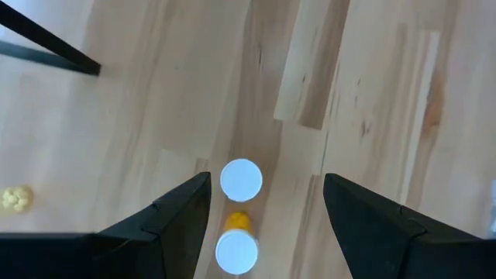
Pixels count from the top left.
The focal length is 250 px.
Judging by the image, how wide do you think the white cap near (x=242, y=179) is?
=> 2.5 cm
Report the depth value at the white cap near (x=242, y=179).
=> 15.1 cm
